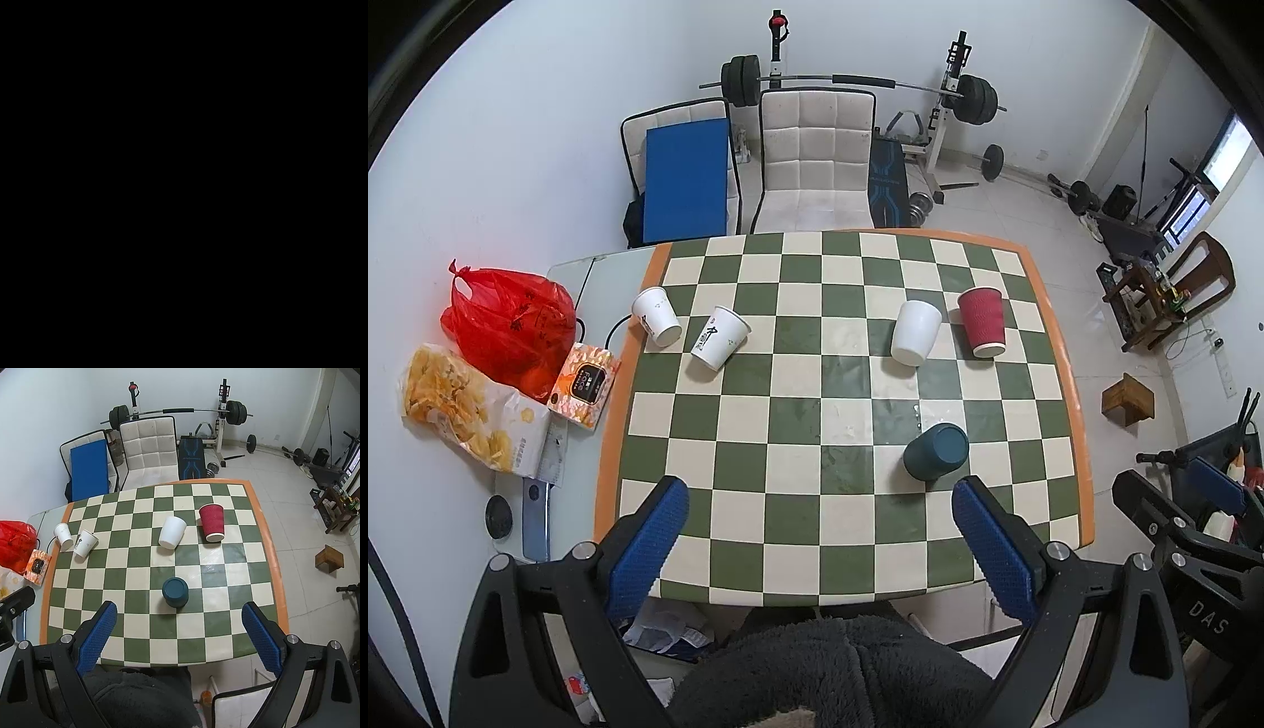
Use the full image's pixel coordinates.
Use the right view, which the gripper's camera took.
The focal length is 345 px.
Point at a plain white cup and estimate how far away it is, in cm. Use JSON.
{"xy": [916, 331], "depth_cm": 52.0}
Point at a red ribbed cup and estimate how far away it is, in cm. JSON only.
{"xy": [981, 323], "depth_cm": 53.7}
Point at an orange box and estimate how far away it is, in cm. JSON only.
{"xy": [584, 384], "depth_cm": 47.8}
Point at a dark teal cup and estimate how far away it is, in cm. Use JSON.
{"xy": [936, 452], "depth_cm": 40.6}
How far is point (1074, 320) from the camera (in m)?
1.533
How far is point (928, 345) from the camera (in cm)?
52.3
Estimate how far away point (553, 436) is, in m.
0.484
